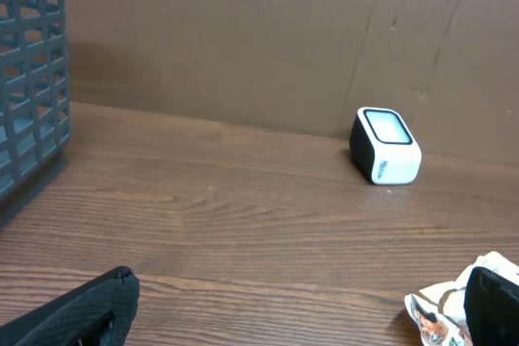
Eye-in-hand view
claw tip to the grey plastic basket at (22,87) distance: 33 cm
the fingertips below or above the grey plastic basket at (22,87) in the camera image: below
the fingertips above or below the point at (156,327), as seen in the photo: above
